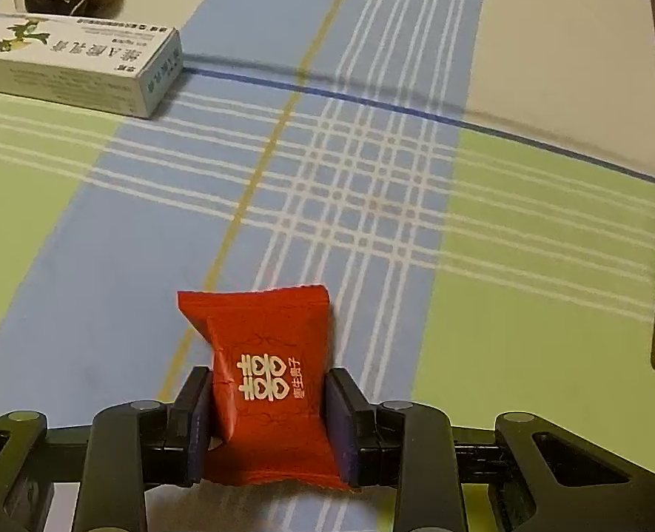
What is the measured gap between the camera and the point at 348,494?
0.158 m

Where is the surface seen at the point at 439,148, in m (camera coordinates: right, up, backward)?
(0.047, 0.049, -0.227)

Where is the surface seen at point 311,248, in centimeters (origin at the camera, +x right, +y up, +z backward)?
(-0.6, 0.6, -20.1)

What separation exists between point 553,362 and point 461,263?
0.049m

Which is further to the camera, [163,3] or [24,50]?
[163,3]

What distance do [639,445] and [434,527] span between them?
0.145m

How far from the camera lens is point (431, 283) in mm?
196

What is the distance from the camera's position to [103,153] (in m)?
0.221

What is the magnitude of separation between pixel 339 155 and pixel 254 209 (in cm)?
4.3

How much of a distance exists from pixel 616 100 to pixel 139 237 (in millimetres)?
237

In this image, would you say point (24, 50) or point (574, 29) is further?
point (574, 29)

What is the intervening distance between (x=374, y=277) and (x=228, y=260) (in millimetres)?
53

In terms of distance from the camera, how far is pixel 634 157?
0.231 meters

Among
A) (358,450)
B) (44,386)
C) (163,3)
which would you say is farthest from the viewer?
(163,3)

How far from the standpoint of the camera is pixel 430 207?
212 mm

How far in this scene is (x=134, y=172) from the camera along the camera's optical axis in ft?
0.709

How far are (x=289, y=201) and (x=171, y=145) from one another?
0.192 feet

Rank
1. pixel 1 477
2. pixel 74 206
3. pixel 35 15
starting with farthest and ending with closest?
pixel 35 15, pixel 74 206, pixel 1 477

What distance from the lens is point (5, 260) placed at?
0.193m

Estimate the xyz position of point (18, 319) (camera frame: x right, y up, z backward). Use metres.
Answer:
(-0.113, -0.020, -0.181)

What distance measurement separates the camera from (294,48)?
0.255 m

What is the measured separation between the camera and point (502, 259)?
202 mm

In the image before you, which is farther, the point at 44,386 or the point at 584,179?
the point at 584,179
